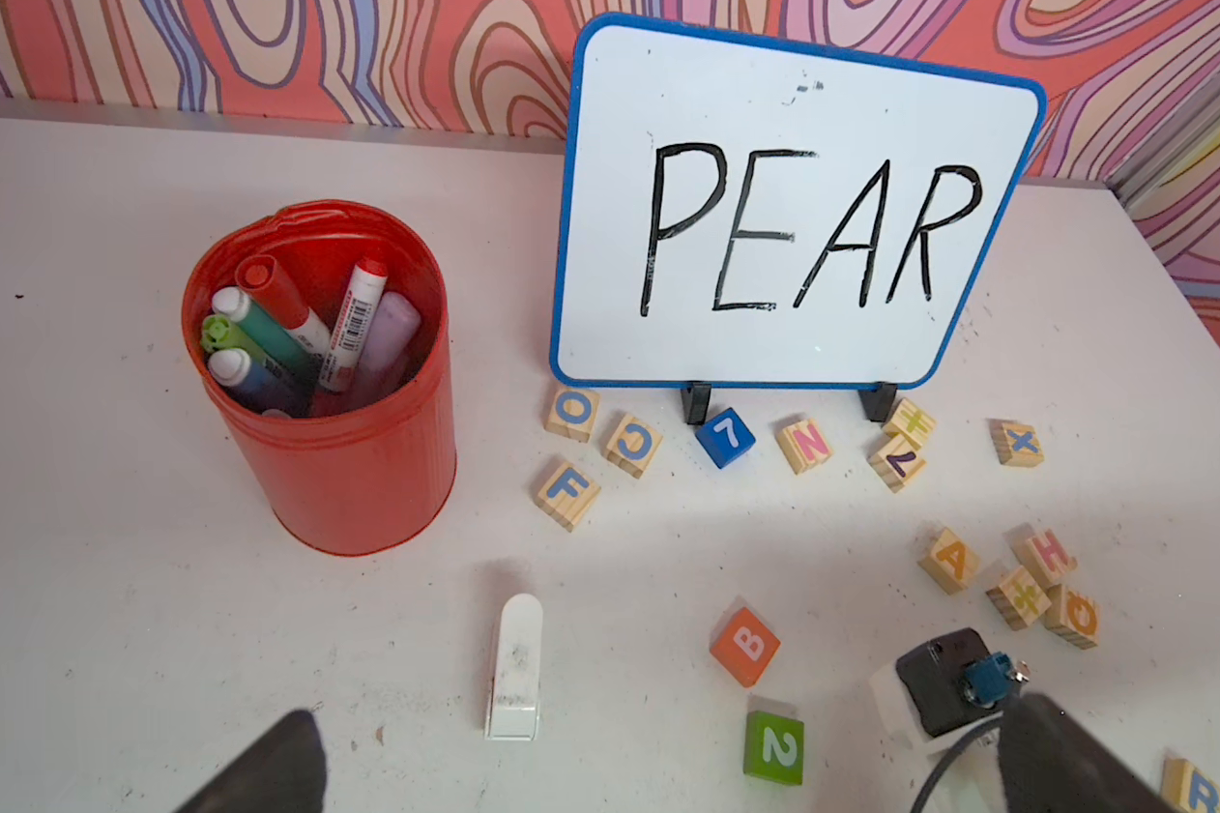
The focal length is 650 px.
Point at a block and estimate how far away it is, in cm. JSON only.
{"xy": [1197, 796], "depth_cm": 40.1}
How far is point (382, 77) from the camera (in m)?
0.52
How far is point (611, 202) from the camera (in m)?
0.38
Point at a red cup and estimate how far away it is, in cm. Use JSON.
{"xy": [353, 474], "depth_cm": 28.0}
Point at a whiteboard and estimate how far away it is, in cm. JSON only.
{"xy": [745, 147], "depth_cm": 38.0}
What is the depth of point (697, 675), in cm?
38.0
